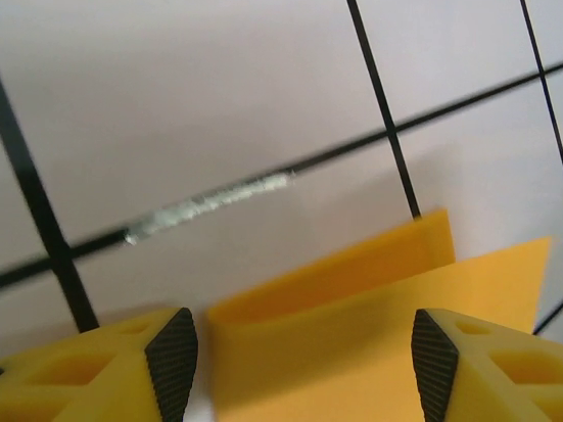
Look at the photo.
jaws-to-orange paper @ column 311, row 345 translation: right by 0.003 metres, down by 0.018 metres and forward by 0.010 metres
